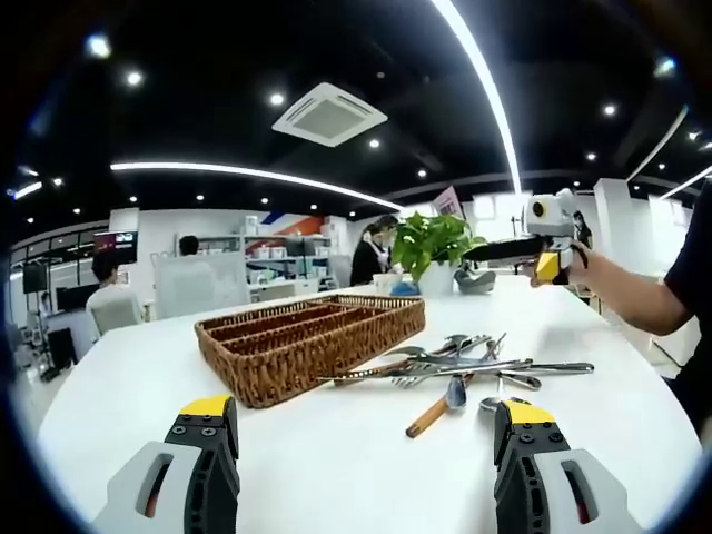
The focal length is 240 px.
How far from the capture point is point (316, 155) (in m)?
2.985

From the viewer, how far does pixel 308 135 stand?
85.24 inches

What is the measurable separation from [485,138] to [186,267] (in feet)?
12.018

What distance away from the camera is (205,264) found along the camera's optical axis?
0.870 meters

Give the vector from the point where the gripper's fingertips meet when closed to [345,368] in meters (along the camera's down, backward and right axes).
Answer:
(0.042, -0.134, -0.024)

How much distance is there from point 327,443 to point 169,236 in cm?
463.3

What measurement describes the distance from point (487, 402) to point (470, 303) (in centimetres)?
51.2

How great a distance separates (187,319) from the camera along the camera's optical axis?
0.609 m

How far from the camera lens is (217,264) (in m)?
0.910

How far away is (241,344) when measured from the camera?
9.76 inches

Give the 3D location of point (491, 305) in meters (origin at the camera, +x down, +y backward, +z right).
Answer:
(0.045, -0.567, 0.328)

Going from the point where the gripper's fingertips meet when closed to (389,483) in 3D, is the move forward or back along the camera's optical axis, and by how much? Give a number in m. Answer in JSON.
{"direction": "back", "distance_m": 0.028}

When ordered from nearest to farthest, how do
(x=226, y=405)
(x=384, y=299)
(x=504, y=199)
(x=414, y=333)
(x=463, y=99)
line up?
(x=226, y=405) → (x=414, y=333) → (x=384, y=299) → (x=463, y=99) → (x=504, y=199)

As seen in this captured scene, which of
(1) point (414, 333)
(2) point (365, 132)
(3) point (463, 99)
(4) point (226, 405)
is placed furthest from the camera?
(2) point (365, 132)

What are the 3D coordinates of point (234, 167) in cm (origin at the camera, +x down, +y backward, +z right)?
(-164.8, -250.1, -182.9)

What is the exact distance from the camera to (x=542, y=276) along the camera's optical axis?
0.631 feet

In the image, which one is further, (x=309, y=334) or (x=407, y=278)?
(x=407, y=278)

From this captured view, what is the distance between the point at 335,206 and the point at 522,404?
554.9 cm

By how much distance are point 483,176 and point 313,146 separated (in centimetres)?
318.1

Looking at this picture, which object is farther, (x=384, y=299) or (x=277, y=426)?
(x=384, y=299)

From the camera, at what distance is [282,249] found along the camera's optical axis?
12.887 feet

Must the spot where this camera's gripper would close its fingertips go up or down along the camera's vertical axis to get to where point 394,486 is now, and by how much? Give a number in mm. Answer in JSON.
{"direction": "down", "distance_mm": 58}

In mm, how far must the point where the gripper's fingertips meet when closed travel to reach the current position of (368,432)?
59

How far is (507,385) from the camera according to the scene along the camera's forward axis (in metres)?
0.184

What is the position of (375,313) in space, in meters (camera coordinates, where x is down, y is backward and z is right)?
(0.041, -0.389, 0.012)

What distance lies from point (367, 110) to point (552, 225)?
7.602 ft

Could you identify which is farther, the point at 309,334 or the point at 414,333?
the point at 414,333
